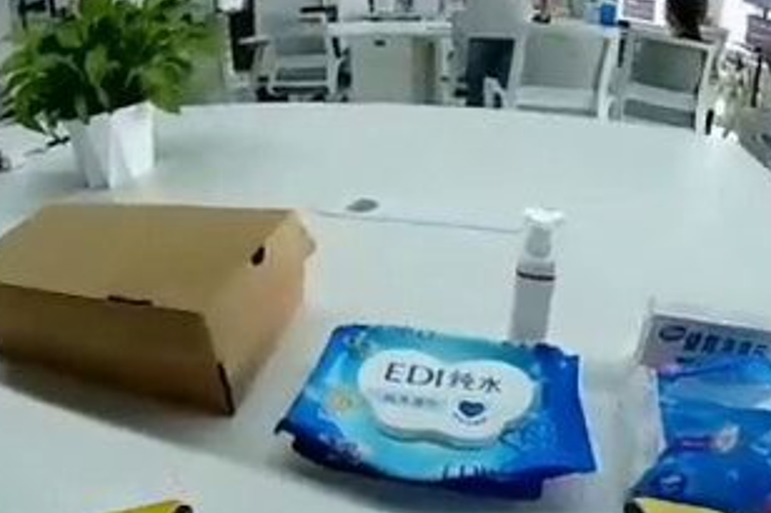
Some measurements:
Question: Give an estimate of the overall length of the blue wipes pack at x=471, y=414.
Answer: approximately 17.7 cm

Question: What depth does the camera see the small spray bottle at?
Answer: approximately 35.3 cm

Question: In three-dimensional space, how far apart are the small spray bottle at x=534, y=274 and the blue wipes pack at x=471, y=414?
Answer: approximately 10.7 cm

